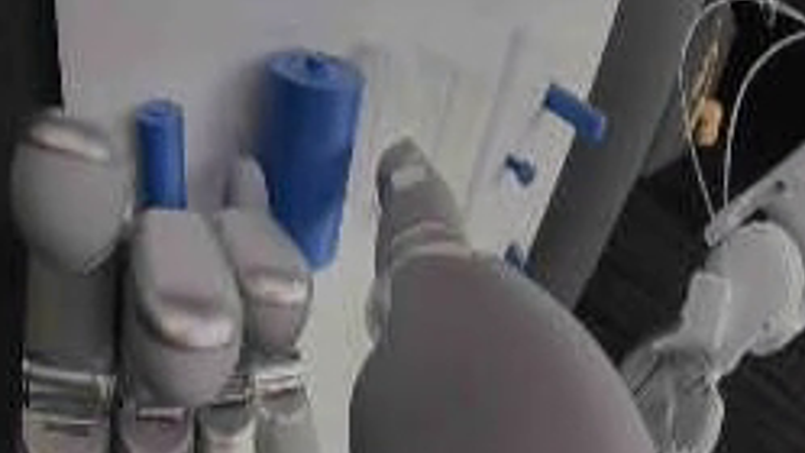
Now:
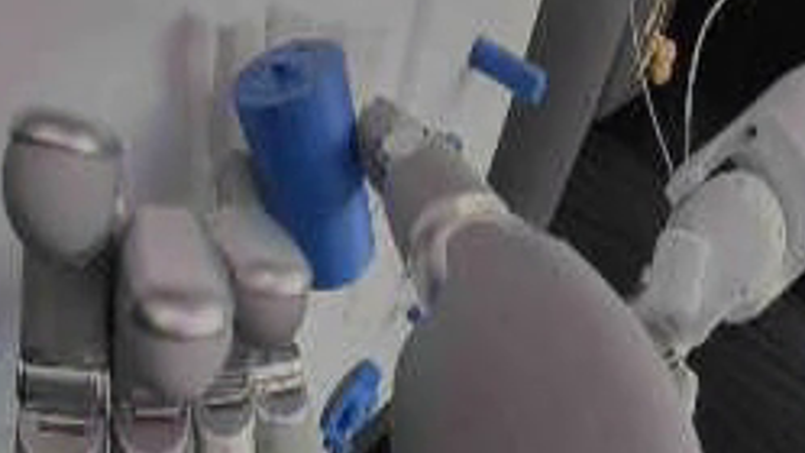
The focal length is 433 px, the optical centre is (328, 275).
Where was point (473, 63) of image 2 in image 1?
[547, 103]
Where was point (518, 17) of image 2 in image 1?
[583, 68]
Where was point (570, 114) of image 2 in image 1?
[624, 158]
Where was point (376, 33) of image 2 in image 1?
[478, 70]
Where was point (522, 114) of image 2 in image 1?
[584, 151]
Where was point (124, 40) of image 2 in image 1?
[318, 44]
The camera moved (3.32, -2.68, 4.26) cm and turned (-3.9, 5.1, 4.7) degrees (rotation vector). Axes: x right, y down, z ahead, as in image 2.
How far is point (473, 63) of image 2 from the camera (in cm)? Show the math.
Match in image 1: (547, 103)
Lens distortion: too large to triangulate
Depth by eye ≈ 22.4 cm
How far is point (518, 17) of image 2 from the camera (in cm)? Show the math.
Match in image 1: (583, 68)
Lens distortion: too large to triangulate
Depth by eye ≈ 25.9 cm
